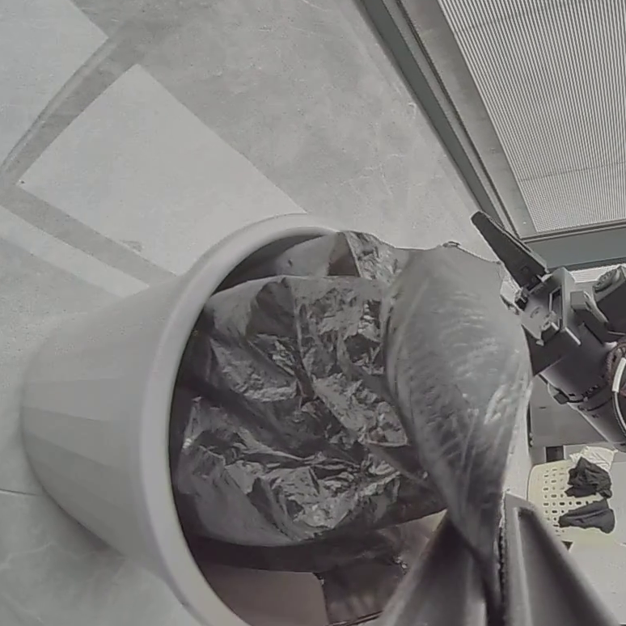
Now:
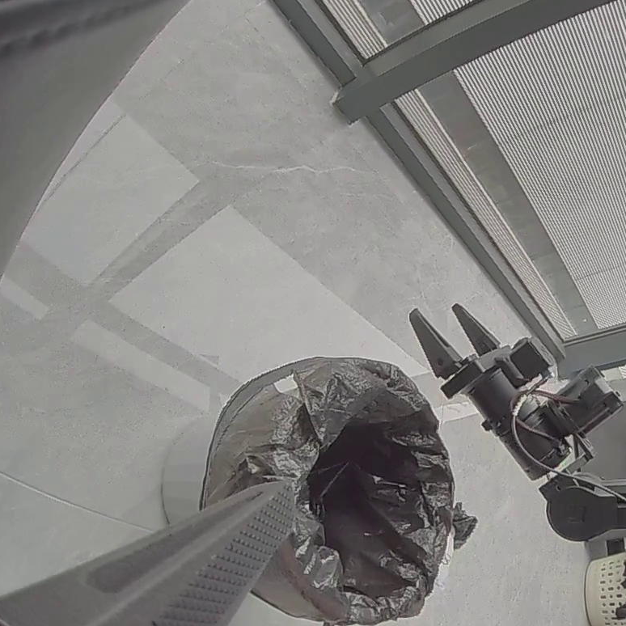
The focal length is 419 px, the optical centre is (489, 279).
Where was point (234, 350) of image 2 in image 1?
[129, 218]
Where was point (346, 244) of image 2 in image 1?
[290, 91]
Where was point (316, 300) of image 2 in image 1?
[247, 157]
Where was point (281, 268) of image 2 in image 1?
[201, 108]
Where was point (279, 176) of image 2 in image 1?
out of view
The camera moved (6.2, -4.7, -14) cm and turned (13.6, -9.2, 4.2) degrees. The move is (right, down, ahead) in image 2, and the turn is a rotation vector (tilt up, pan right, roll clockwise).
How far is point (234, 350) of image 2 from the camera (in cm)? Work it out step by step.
Same point in image 1: (129, 218)
Lens distortion: too large to triangulate
Depth ≈ 48.3 cm
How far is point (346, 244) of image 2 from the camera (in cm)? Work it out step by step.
Same point in image 1: (290, 91)
Lens distortion: too large to triangulate
Depth ≈ 75.4 cm
